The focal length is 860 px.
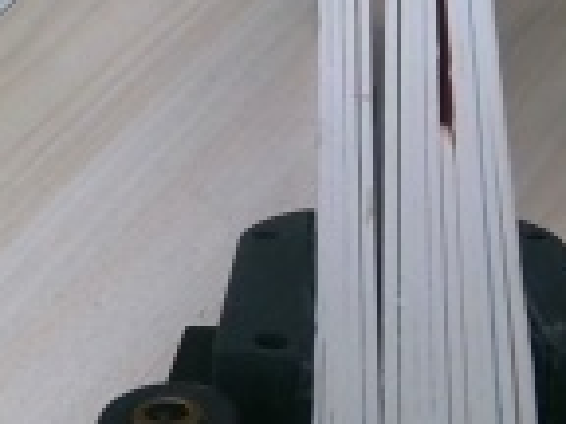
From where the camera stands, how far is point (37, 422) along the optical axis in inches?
7.82

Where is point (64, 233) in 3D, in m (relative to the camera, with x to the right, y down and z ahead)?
(-0.057, 0.006, 0.226)

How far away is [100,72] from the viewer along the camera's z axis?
10.09 inches

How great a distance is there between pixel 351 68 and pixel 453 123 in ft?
0.040

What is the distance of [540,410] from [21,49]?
22.1cm

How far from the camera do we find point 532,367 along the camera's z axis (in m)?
0.081

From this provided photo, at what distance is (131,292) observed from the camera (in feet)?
0.708

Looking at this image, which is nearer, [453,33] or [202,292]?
[453,33]

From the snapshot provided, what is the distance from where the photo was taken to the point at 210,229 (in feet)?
0.737

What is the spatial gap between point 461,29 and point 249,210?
0.141m

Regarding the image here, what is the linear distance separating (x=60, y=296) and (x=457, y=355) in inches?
6.18

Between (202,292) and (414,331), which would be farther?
(202,292)

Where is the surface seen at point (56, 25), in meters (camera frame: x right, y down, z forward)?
(-0.069, -0.057, 0.268)

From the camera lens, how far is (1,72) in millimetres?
258

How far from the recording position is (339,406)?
2.93 inches

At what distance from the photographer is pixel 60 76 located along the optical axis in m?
0.256

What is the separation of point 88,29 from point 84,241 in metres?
0.076

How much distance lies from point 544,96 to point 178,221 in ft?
0.361

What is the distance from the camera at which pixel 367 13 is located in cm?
9.3

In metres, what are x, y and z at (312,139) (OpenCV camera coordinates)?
(0.008, -0.020, 0.239)
